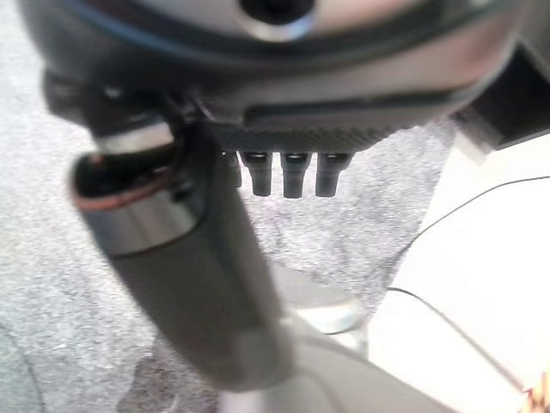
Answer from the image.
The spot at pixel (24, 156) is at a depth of 48.0 cm.
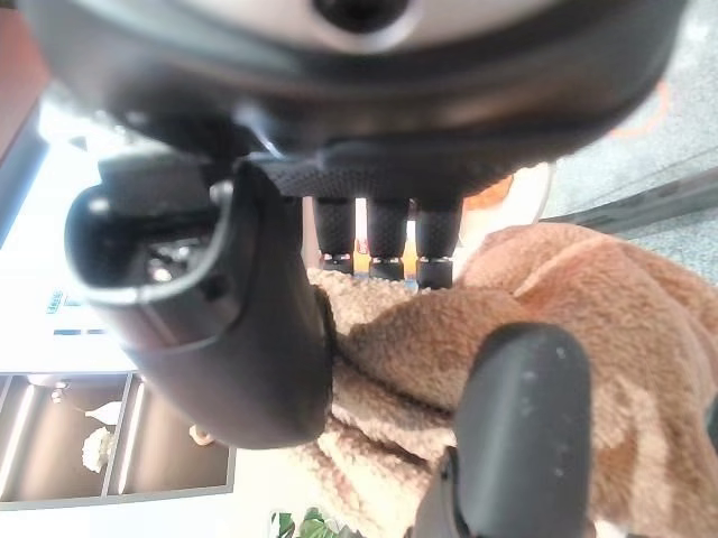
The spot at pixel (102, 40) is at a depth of 4.1 cm.
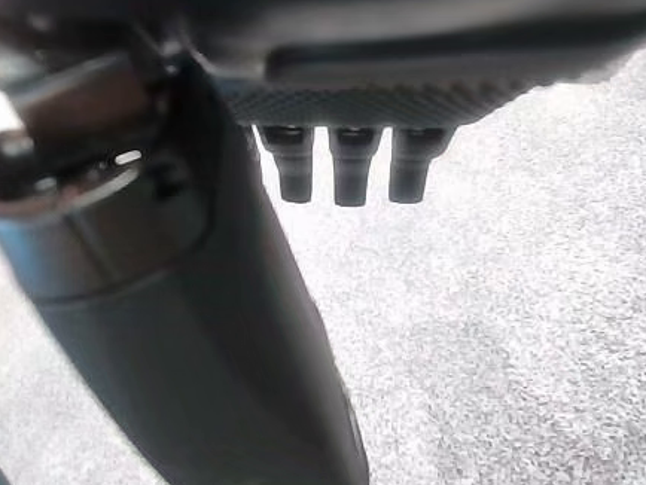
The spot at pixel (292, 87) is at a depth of 6.6 cm.
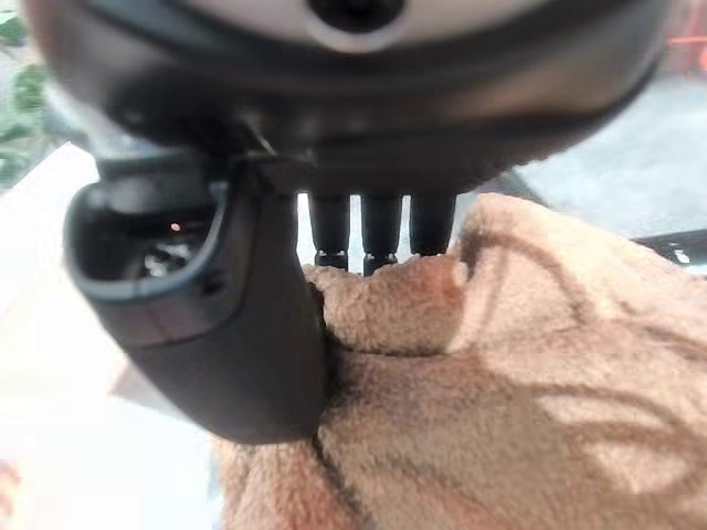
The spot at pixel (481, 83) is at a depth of 4.6 cm.
